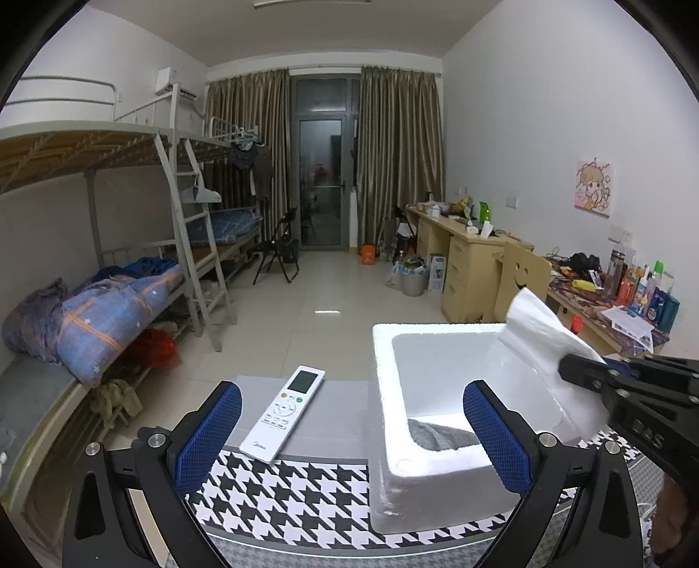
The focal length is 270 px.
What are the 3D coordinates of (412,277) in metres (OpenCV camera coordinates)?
(0.575, -0.247, 2.480)

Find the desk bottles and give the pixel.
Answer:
[647,289]

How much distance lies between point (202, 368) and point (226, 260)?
5.556ft

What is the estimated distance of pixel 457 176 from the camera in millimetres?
2890

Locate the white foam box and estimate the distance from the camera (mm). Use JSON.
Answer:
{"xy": [385, 393], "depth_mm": 202}

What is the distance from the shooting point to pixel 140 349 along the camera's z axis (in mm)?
1283

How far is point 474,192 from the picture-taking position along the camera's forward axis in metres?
2.546

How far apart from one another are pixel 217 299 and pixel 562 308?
2039mm

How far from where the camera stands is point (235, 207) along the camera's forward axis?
339.3cm

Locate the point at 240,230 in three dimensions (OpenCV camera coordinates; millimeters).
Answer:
(-1267, -839, 2827)

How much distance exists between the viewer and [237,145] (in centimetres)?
221.3

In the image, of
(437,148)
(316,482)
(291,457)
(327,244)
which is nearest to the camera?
(316,482)

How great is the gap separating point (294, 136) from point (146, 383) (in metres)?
3.433

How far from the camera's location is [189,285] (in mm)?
1636

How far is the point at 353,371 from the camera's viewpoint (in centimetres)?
159.2

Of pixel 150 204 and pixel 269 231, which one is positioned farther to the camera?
pixel 269 231

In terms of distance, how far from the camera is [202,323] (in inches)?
77.87

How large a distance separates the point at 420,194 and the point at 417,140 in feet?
2.571

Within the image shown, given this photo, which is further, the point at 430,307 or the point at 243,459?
the point at 430,307
